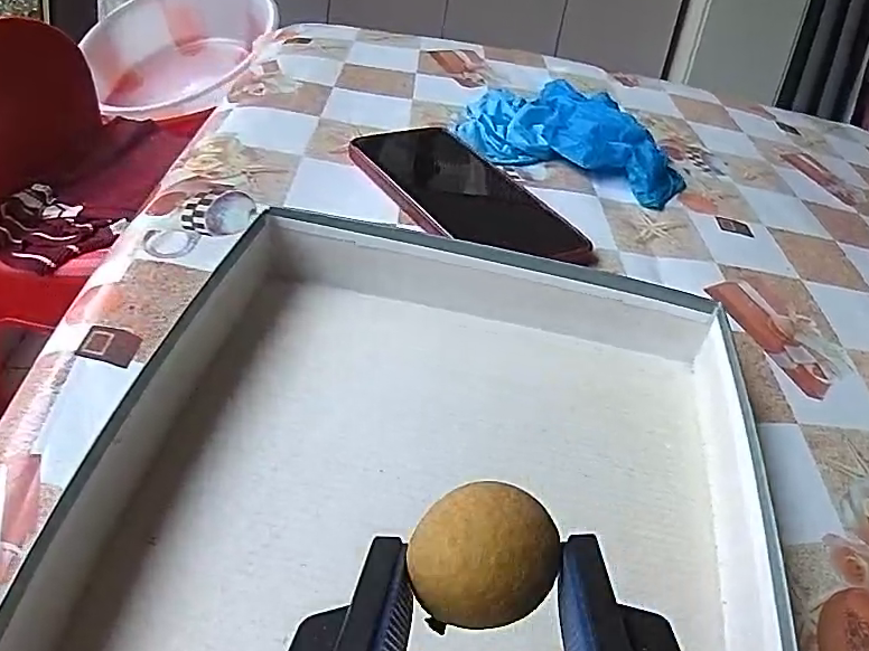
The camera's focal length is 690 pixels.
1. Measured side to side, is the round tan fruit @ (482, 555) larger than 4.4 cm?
no
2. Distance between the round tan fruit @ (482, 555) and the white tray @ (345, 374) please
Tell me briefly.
Estimated: 17.4 cm.
